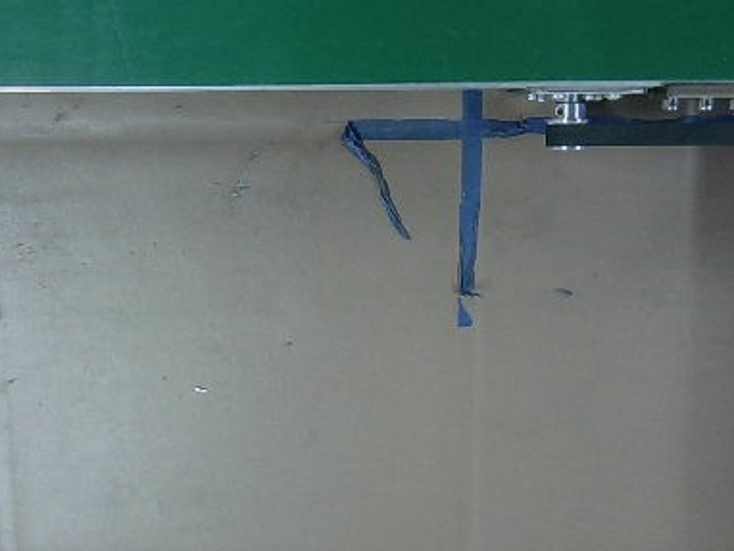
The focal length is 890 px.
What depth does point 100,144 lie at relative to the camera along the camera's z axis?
1.470 ft

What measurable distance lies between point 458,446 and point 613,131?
18.3cm

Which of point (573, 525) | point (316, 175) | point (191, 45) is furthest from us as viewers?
point (573, 525)

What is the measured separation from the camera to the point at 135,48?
0.373m

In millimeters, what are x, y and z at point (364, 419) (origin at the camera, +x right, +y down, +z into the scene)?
(-2, 76, 472)

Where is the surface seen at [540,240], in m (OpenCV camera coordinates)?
(0.089, -0.018, 0.461)

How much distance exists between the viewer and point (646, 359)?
0.472 m

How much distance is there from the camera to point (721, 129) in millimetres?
391

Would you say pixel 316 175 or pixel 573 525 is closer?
pixel 316 175

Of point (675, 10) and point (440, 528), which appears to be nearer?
point (675, 10)

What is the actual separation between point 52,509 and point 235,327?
0.141 metres

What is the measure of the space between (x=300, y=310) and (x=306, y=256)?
0.028 m

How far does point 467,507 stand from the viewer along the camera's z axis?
1.577 ft

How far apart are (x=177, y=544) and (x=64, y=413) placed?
93mm

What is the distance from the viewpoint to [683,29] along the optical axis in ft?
1.240

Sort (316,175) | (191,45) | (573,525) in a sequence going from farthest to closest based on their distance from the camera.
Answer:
(573,525) → (316,175) → (191,45)

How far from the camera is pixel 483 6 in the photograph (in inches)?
14.74

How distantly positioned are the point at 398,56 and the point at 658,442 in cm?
25.1

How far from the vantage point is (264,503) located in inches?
18.79

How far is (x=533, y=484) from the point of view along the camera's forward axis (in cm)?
48.0

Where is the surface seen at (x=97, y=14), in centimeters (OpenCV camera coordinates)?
(-11.2, -10.9, 37.1)

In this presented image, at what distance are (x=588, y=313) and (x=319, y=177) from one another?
0.156 metres
